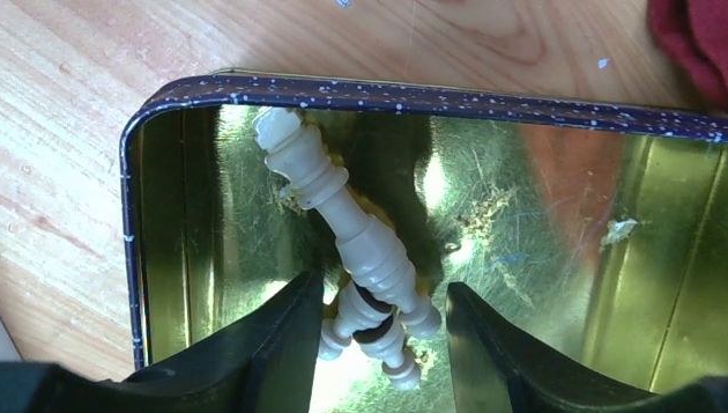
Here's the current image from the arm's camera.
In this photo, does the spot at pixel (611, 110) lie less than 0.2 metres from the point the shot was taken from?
Yes.
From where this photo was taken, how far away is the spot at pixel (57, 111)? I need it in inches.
5.5 inches.
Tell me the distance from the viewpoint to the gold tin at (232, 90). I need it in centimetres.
9.2 centimetres.
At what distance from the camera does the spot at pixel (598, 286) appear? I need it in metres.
0.169 metres.
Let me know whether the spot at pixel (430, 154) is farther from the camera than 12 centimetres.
Yes.
